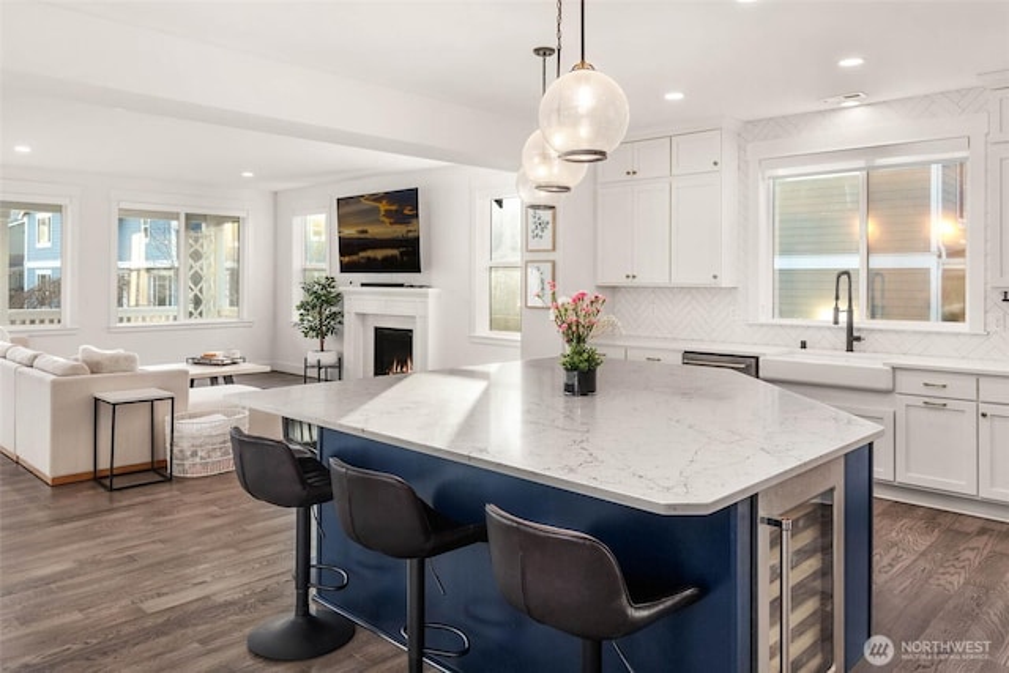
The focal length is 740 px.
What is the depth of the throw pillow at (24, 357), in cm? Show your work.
Edges: (6, 350), (35, 360)
True size ~ 23.2 cm
Size in pixels = sqrt((35 - 6)**2 + (360 - 350)**2) = 31 px
Depth = focal length * true size / size in pixels = 740 * 23.2 / 31 = 553.8 cm
